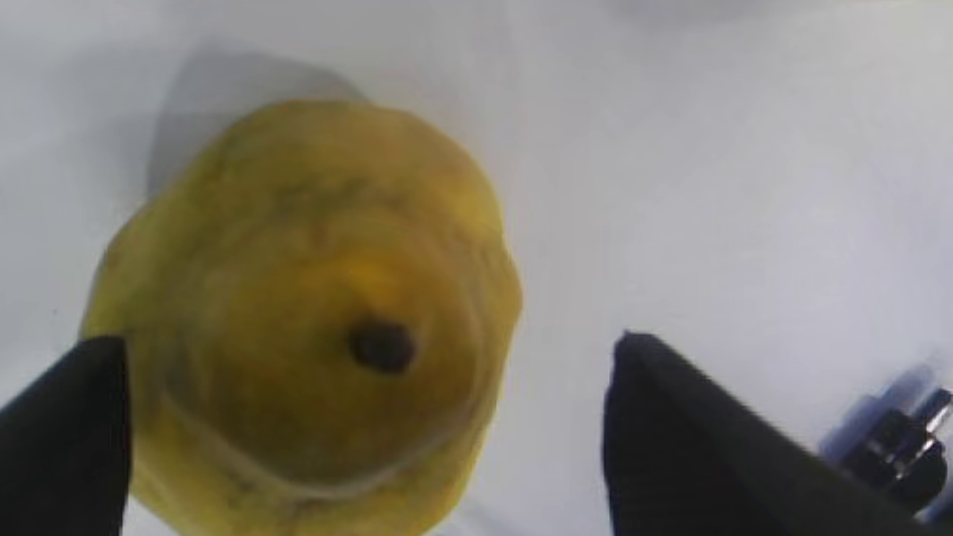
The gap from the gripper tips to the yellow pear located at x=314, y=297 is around 29 mm.
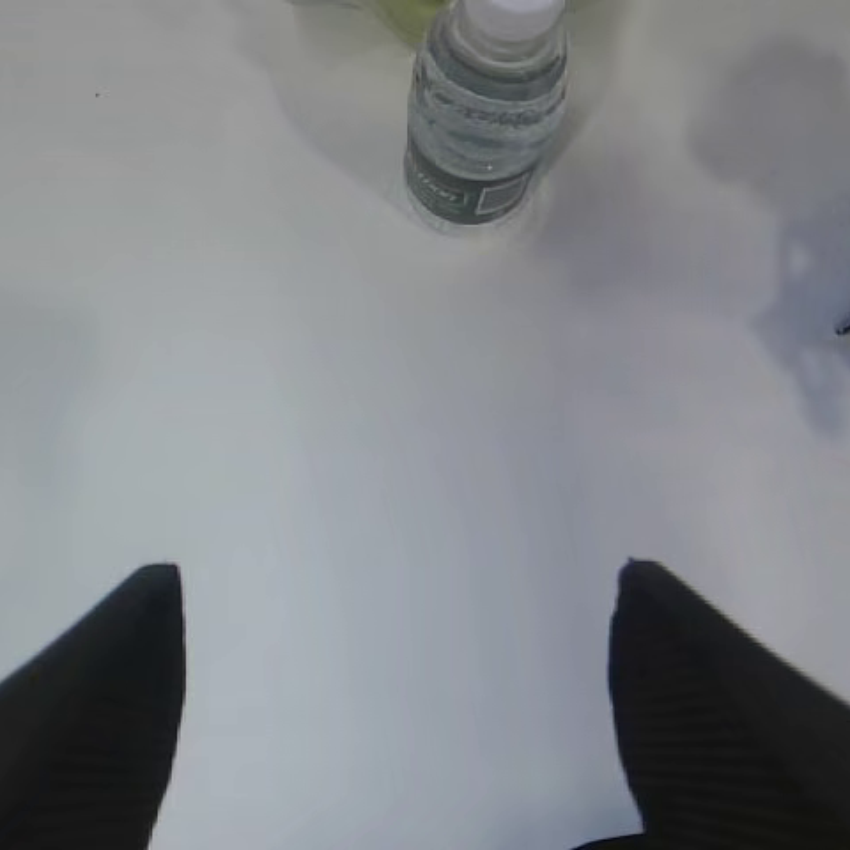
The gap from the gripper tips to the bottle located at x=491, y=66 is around 226 mm.
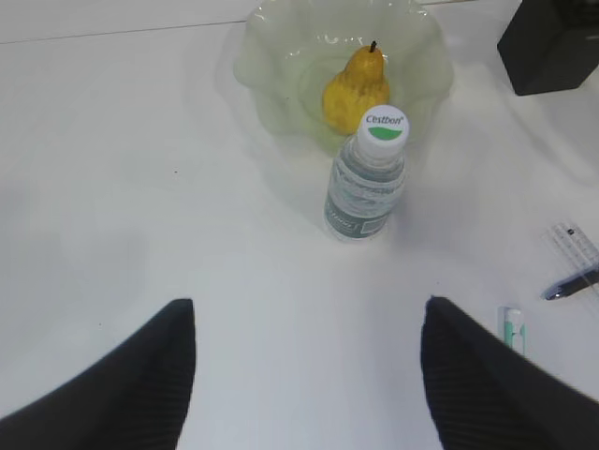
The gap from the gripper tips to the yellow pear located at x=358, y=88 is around 360 mm.
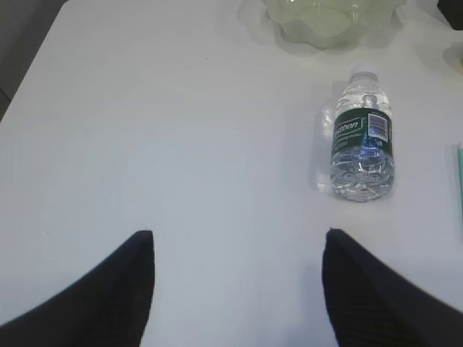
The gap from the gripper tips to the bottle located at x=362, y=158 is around 252 mm.
